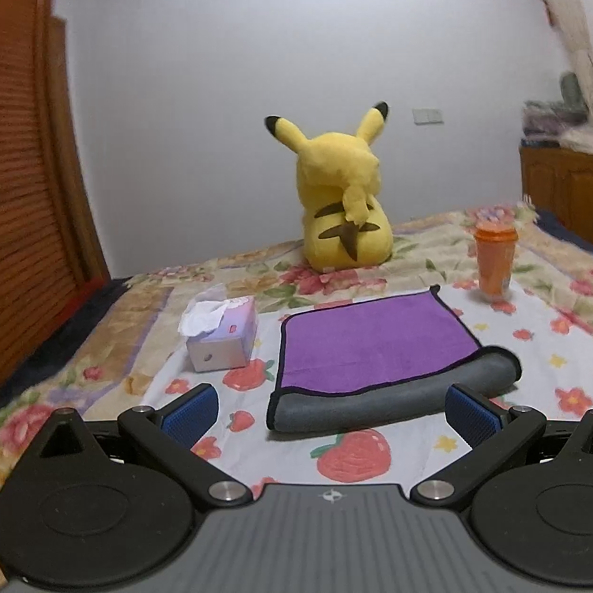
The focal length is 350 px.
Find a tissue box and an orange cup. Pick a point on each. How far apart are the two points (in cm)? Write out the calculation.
Tissue box: at (226, 348), depth ≈ 51.0 cm
Orange cup: at (495, 238), depth ≈ 55.0 cm
Gap across the image ≈ 47.1 cm
Depth gap = 55.0 - 51.0 = 4.0 cm
Straight-line distance = √(gap across the image² + depth gap²) = √(47.1² + 4.0²) = 47.3 cm
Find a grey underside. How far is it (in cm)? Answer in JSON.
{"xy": [489, 375], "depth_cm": 38.5}
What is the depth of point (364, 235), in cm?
85.8
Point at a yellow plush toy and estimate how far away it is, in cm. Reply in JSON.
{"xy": [347, 230], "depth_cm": 83.1}
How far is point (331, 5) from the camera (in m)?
1.38
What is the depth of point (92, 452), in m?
0.06
